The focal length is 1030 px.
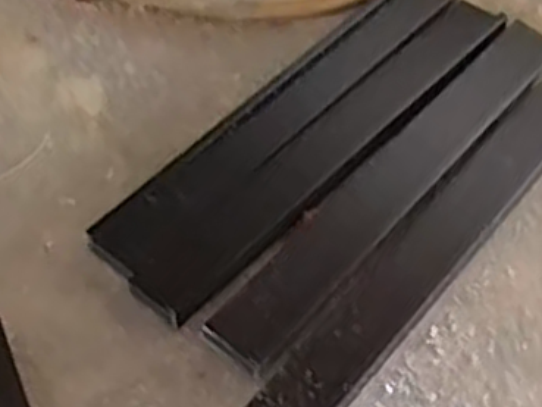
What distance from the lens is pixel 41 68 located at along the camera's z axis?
0.79m

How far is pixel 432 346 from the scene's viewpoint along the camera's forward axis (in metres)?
0.66

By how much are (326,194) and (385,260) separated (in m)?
0.07

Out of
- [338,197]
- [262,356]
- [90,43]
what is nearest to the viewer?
[262,356]

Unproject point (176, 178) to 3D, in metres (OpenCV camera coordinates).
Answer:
(-0.065, -0.017, 0.710)

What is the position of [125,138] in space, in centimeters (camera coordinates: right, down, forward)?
(-10.6, -4.7, 74.6)

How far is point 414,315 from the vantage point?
0.66 m

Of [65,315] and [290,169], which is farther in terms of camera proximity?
[290,169]

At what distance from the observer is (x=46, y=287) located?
0.66 meters

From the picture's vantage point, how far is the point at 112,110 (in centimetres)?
76.5

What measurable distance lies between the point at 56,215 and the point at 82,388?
131mm

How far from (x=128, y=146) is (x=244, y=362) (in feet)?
0.64

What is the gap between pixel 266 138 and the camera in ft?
2.42

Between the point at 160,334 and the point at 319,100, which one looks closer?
the point at 160,334

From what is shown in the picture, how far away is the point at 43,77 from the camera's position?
2.569ft

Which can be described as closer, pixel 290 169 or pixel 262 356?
pixel 262 356

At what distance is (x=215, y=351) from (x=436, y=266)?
0.16 metres

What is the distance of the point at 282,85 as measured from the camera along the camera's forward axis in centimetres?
77.0

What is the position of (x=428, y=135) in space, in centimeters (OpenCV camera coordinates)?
(11.3, -4.9, 74.8)

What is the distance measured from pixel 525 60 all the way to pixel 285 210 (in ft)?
0.79

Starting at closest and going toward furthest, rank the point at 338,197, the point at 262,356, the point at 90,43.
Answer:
the point at 262,356 → the point at 338,197 → the point at 90,43

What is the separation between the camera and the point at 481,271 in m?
0.70

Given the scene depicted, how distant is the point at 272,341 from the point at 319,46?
26.6 centimetres
